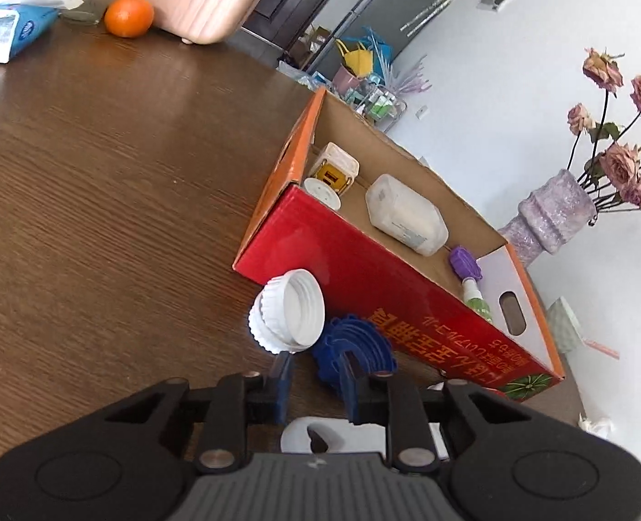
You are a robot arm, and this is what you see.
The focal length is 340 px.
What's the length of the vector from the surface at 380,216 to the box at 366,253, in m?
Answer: About 0.165 m.
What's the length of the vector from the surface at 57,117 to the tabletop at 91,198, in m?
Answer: About 0.091 m.
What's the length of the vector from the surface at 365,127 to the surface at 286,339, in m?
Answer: About 0.268 m.
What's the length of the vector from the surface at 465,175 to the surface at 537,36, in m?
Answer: About 0.876 m.
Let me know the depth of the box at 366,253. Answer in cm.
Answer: About 17.9 cm.
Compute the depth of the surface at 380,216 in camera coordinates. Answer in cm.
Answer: About 33.5 cm.
